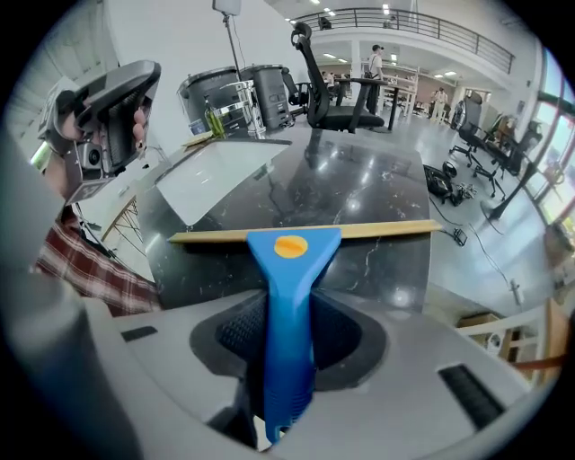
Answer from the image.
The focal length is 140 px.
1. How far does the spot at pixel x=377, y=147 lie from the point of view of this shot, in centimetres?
25.3 centimetres
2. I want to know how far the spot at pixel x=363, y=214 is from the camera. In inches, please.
6.0 inches
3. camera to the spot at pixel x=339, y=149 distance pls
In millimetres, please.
259 millimetres
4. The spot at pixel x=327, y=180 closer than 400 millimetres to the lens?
Yep
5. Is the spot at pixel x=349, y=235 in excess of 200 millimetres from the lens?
Nope
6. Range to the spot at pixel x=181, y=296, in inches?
4.7 inches
